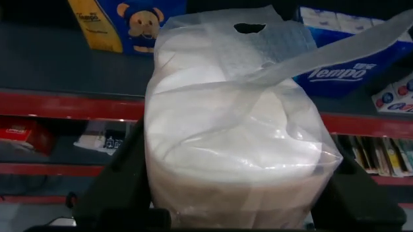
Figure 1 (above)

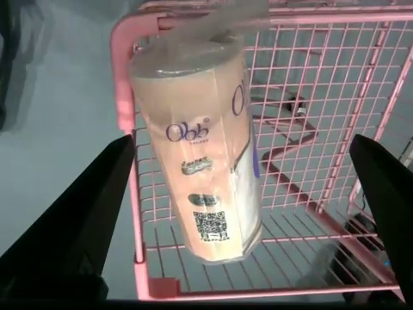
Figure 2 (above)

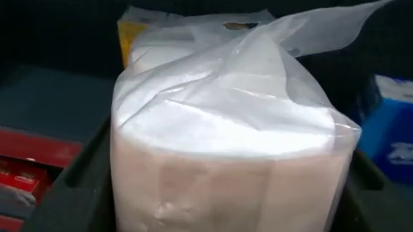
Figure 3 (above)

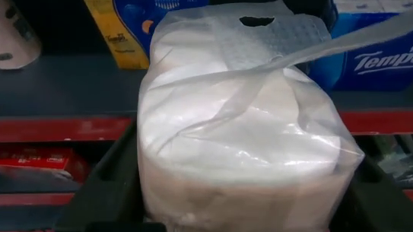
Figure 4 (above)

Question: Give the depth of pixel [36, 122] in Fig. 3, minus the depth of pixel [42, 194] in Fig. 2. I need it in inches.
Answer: -25.1

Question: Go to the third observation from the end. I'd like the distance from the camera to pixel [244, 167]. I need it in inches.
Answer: 9.0

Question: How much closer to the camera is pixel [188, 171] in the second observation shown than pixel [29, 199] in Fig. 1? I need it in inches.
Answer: 29.9

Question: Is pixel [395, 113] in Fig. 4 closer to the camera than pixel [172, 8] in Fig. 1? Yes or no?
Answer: No.

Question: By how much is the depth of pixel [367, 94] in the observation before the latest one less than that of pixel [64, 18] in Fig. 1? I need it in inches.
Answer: 2.9

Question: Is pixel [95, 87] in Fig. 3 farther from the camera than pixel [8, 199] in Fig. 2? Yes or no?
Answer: No.

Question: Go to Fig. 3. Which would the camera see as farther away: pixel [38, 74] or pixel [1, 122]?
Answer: pixel [38, 74]

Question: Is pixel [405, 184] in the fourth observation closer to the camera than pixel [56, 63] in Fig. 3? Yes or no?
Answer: No.

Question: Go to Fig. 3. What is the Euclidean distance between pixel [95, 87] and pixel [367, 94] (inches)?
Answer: 15.7

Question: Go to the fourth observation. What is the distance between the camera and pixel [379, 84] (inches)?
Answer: 14.6

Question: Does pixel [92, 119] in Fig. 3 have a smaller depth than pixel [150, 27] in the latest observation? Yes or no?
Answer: No.

